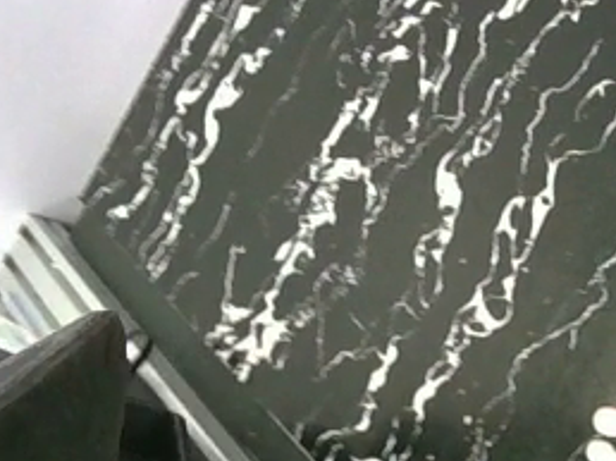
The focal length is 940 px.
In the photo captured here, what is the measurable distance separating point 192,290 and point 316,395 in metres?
0.14

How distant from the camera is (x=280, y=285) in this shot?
60.1 cm

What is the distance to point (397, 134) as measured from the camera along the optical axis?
1.850 ft

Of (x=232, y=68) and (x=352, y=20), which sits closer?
(x=352, y=20)

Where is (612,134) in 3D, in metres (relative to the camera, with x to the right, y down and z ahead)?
(0.156, -0.049, 0.465)

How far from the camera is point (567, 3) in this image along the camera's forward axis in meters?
0.50

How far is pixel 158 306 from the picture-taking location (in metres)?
0.68

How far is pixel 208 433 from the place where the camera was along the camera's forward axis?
2.022 ft

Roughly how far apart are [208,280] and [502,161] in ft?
0.77

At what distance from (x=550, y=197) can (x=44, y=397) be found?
0.40 metres

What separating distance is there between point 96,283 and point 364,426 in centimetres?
29.6

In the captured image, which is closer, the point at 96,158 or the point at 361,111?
the point at 361,111

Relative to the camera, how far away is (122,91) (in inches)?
30.49

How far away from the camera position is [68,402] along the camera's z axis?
0.416ft

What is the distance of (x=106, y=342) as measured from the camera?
14.2cm

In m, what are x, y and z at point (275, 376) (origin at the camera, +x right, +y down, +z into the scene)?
(-0.019, 0.090, 0.586)

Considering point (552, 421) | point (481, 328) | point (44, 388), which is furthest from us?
point (481, 328)

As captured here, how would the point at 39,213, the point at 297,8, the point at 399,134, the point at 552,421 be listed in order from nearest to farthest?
the point at 552,421, the point at 399,134, the point at 297,8, the point at 39,213

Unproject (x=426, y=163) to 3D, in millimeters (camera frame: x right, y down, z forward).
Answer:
(70, -39, 544)

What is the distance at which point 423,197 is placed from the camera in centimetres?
54.0

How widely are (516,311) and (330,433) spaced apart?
0.451 ft

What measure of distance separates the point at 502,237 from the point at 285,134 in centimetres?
19.2

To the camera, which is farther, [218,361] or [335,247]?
[218,361]
